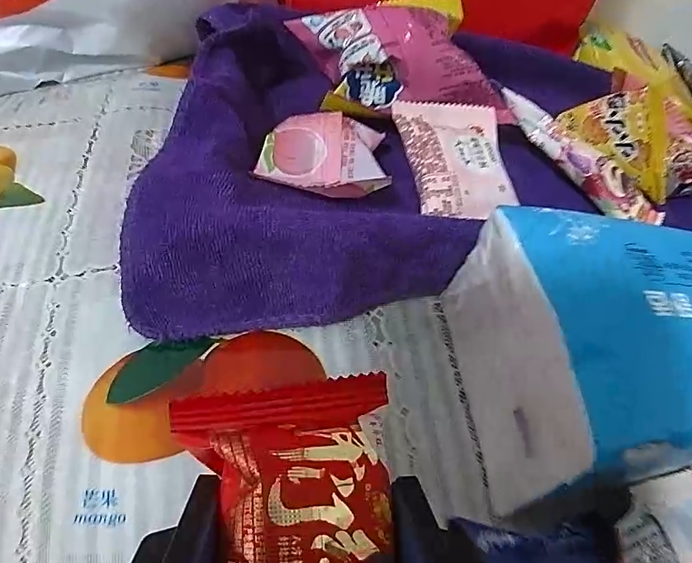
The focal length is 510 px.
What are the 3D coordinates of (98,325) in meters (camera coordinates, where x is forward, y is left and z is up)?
(0.168, 0.089, -0.014)

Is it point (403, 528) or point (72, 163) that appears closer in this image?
point (403, 528)

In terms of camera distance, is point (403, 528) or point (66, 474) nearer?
point (403, 528)

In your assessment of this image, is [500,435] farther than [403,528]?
Yes

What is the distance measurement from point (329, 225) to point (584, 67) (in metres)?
0.30

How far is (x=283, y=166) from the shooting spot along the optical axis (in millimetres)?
198

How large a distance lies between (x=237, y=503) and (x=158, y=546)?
1.9 cm

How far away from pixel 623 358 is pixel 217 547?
0.362 feet

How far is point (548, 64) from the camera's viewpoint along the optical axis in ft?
1.09

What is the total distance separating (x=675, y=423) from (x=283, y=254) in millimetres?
129

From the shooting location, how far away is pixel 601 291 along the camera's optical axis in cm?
13.3

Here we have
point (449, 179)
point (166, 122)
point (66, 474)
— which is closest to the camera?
point (66, 474)

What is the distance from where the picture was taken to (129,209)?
0.17m

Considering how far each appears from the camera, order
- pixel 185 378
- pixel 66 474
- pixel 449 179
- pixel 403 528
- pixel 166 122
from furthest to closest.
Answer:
pixel 166 122 → pixel 449 179 → pixel 185 378 → pixel 66 474 → pixel 403 528

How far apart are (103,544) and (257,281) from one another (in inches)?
3.81

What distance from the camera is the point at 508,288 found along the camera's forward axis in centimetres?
14.9

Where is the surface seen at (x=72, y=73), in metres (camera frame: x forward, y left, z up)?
(0.282, 0.175, 0.145)

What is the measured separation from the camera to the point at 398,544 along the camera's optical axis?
95mm

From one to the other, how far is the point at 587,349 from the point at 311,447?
0.07 metres

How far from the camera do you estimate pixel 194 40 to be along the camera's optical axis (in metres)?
0.30

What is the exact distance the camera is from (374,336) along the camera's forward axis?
18.3cm

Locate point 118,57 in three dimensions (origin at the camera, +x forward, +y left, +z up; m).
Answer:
(0.284, 0.141, 0.151)

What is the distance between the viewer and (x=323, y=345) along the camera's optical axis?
0.581 feet
